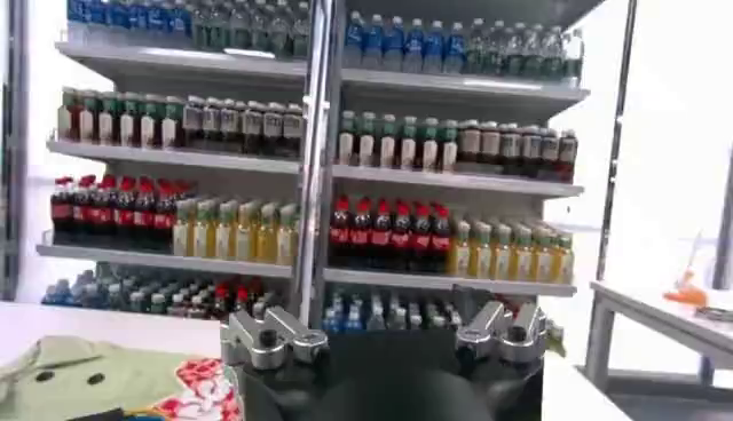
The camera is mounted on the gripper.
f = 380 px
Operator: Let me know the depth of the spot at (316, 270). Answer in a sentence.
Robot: Its depth is about 1.27 meters.
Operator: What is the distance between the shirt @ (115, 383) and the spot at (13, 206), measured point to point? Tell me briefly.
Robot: Just about 2.16 meters.
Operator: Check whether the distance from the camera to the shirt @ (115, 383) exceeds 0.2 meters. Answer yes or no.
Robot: yes
